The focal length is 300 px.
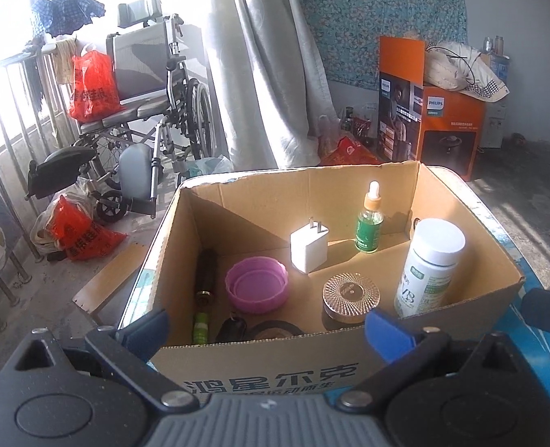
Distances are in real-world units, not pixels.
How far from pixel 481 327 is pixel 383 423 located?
24.6 centimetres

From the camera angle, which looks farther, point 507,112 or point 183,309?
point 507,112

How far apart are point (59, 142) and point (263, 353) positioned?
73.98 inches

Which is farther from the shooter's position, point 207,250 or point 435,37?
point 435,37

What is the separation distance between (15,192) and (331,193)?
60.39 inches

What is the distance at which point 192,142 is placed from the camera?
57.00 inches

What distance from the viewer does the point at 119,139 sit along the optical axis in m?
1.353

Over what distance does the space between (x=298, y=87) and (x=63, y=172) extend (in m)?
1.049

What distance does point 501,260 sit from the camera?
231 mm

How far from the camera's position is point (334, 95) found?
1903mm

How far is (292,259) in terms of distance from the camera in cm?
39.4

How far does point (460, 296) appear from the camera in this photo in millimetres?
296

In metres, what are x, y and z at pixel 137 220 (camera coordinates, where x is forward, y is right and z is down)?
(1.414, -0.682, -0.023)

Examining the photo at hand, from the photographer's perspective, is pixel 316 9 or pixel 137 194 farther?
pixel 316 9

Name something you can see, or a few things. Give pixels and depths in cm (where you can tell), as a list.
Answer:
- ribbed glass jar [350, 300]
- white plug adapter [308, 247]: 36.9 cm
- pink plastic lid [257, 286]: 36.9 cm
- green dropper bottle [369, 223]: 38.4 cm
- white-capped supplement bottle [429, 267]: 25.9 cm
- open brown cardboard box [265, 361]: 20.9 cm

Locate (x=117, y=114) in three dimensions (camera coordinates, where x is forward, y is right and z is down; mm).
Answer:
(1169, -697, -495)

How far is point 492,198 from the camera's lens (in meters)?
1.371

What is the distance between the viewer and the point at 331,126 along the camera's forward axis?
1535 mm
